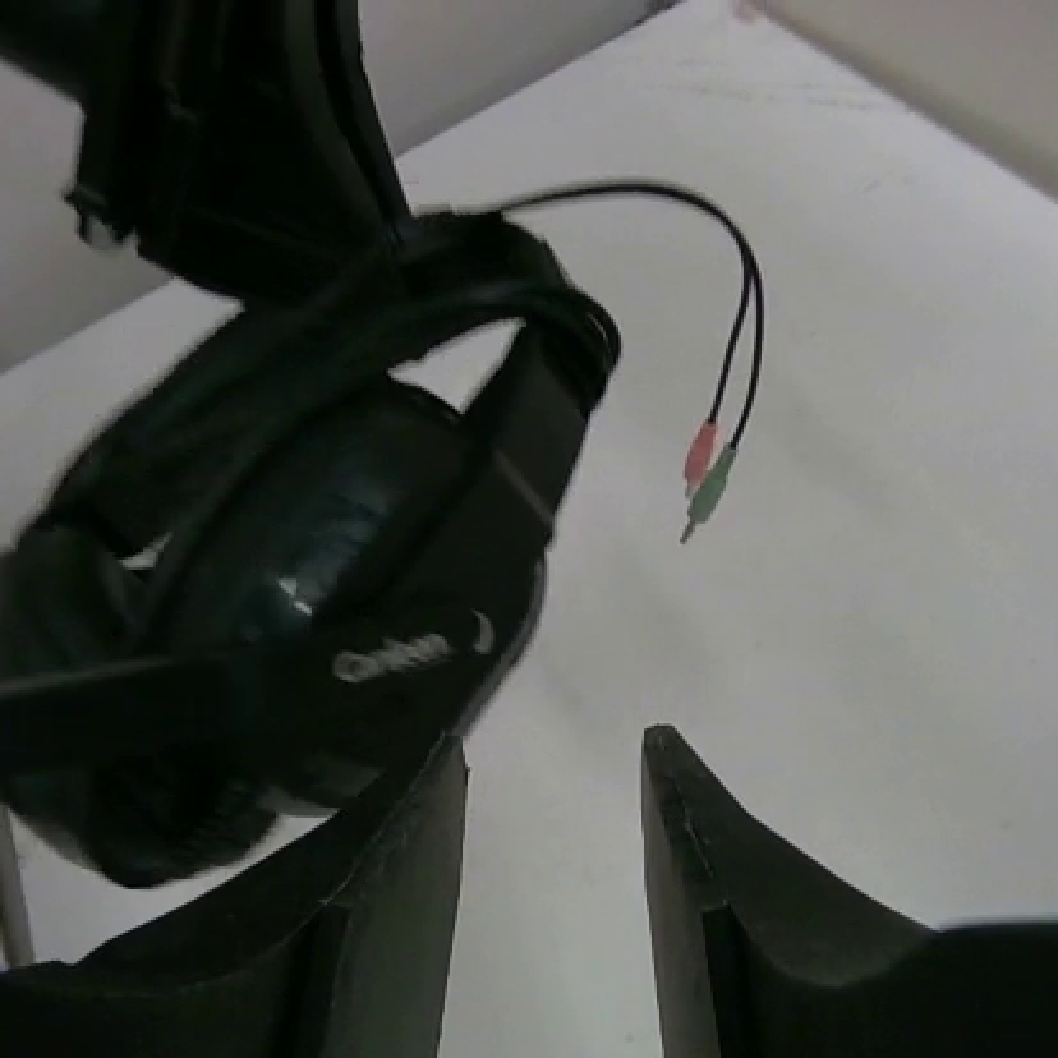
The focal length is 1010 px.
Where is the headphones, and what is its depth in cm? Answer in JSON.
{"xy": [346, 530], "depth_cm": 18.5}
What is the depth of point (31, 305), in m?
0.813
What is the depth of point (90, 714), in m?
0.164
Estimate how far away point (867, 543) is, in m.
0.507
